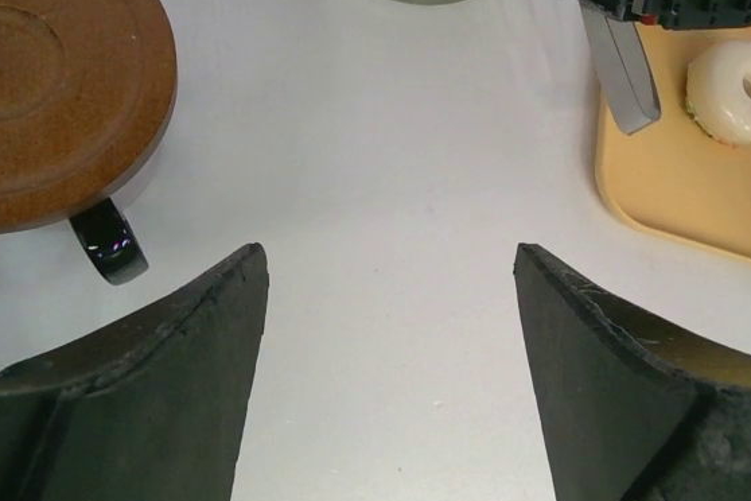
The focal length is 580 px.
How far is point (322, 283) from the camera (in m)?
0.288
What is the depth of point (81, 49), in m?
0.190
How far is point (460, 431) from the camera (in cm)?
28.9
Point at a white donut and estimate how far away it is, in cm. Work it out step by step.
Pixel: (736, 82)
Edge pixels: (738, 41), (738, 144)
Apparent size = 144 - 41 = 103 px
Physical size ~ 6.9 cm
Distance = focal length * physical size / apparent size = 580 * 6.9 / 103 = 38.9 cm
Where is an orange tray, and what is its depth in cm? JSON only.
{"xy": [701, 193], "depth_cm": 37.2}
